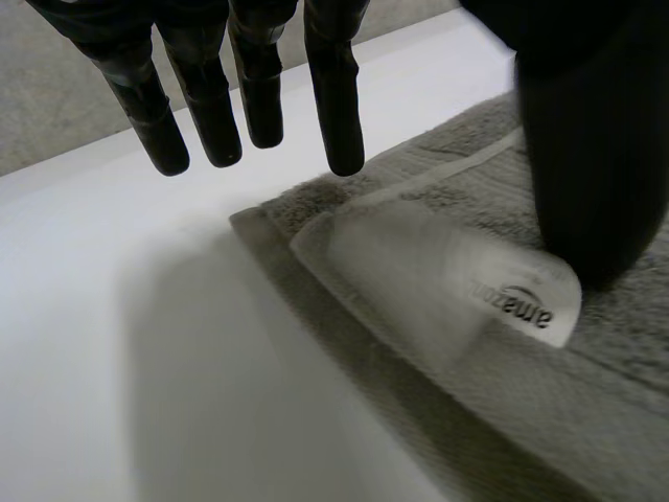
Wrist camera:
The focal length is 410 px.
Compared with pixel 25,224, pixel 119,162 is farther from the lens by 3.0 in.
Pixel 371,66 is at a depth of 19.7 in.
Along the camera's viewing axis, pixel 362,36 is 25.0 in out.
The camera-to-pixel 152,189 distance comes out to 13.1 in.
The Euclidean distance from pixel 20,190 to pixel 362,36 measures 19.9 in.
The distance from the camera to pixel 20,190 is 15.8 in.
